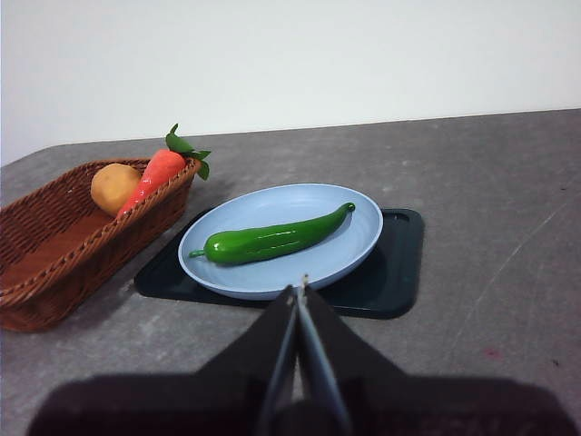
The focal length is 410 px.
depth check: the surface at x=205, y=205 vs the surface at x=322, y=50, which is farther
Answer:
That would be the surface at x=322, y=50.
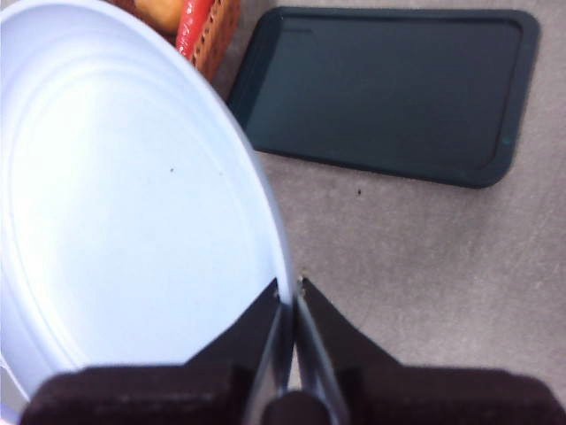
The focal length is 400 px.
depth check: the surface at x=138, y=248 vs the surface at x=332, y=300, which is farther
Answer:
That would be the surface at x=332, y=300.
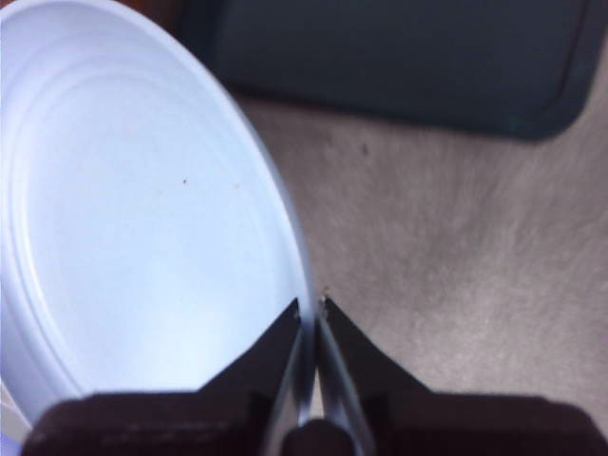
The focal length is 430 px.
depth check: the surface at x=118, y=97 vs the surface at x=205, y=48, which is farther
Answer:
That would be the surface at x=205, y=48.
